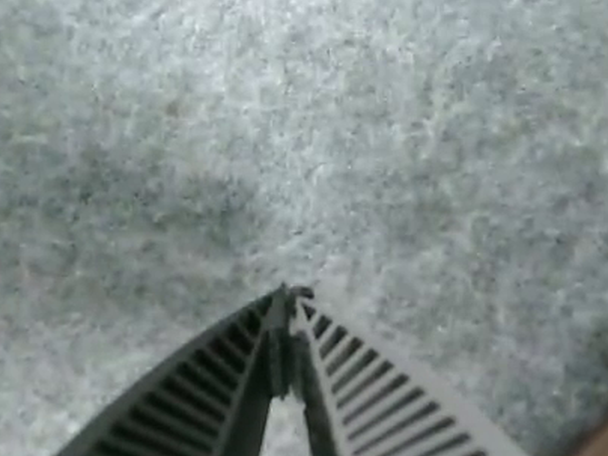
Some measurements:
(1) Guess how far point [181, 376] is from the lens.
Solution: 10.5 cm.
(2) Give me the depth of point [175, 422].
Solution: 9.7 cm.
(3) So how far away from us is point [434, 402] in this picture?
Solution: 9.5 cm.
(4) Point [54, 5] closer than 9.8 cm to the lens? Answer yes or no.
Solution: No.
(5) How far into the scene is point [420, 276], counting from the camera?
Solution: 15.2 cm.
